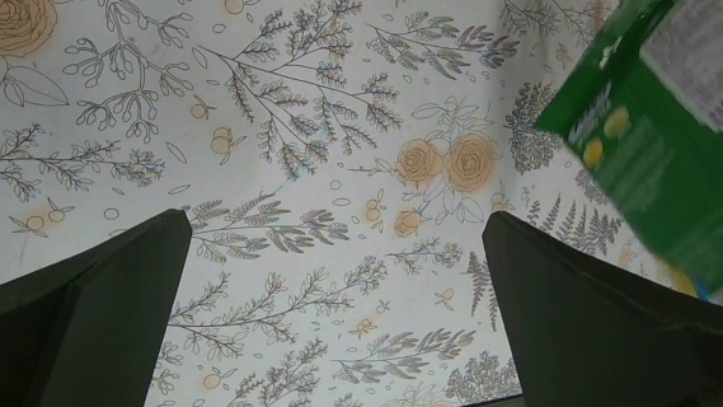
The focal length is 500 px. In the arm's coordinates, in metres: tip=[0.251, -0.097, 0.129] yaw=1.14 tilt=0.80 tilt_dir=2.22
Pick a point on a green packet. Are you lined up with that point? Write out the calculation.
Green packet: at (651, 110)
Where the gripper would land, going straight down: (238, 155)
Gap right in the picture ≈ 0.195 m
Gap up in the picture ≈ 0.024 m
Picture right, in the arm's axes = (cos(yaw), sin(yaw)) = (cos(1.14), sin(1.14)) = (0.418, 0.909)
Picture up, in the arm's axes = (-sin(yaw), cos(yaw)) = (-0.909, 0.418)
Move = gap right * picture right + gap up * picture up = 0.195 * (0.418, 0.909) + 0.024 * (-0.909, 0.418) = (0.060, 0.187) m
Target = tip + move = (0.251, -0.097) + (0.060, 0.187) = (0.311, 0.090) m
Distance to move = sqrt(0.060^2 + 0.187^2) = 0.196 m
Lined up (within 0.02 m)? 0.196 >= 0.02, so no
